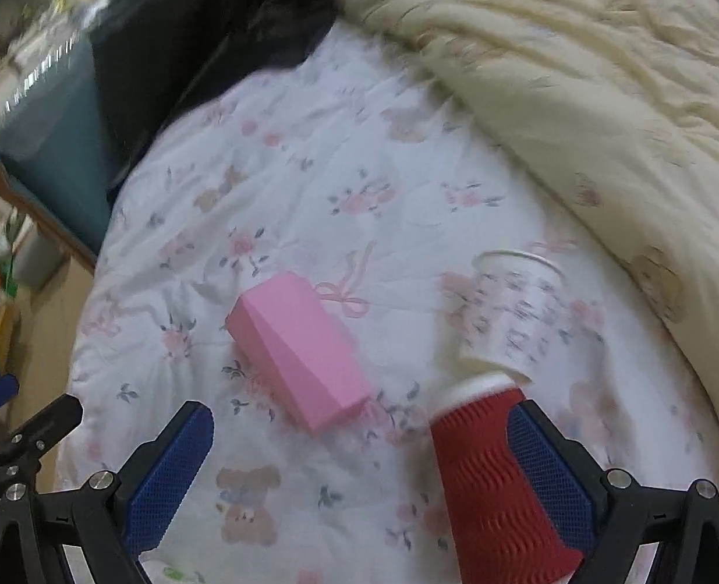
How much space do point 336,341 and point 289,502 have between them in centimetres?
12.1

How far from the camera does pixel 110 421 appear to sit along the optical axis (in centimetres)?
24.4

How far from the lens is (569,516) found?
6.4cm

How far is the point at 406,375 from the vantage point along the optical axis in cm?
24.7

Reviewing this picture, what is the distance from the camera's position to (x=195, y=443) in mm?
100

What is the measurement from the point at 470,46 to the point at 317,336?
13.54 inches

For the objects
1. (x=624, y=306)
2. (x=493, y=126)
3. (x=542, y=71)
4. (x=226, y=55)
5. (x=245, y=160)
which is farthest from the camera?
(x=226, y=55)

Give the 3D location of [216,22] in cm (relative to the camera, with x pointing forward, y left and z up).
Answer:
(46.7, 25.4, 48.3)

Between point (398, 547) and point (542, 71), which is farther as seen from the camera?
point (542, 71)

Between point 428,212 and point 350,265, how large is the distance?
81 mm

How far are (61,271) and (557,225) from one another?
156.7cm

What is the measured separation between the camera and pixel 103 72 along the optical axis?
282 mm

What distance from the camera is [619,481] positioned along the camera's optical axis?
6.0cm

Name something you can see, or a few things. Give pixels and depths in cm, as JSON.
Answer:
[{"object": "red ribbed paper cup", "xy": [496, 491], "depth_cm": 15.2}, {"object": "white patterned paper cup", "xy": [516, 311], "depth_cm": 20.0}, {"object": "cream quilt", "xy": [636, 107], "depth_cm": 21.7}, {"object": "pink faceted cup", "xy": [298, 349], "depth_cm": 21.2}]

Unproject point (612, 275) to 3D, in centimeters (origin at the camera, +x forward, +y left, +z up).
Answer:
(24.0, -20.6, 1.5)

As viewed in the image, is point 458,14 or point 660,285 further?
point 458,14

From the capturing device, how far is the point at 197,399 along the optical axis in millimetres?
254

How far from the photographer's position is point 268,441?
236 millimetres
